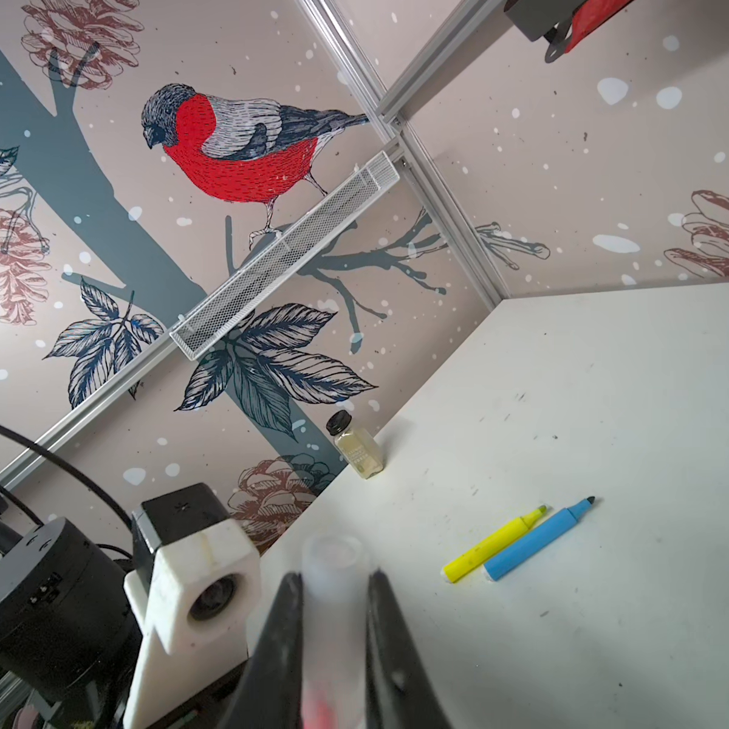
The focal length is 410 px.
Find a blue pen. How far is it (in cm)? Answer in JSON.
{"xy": [565, 520], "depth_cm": 38.0}
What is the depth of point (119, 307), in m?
0.680
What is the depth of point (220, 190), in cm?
71.5
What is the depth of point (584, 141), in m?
0.552
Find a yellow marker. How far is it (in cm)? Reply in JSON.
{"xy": [500, 540], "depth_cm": 40.8}
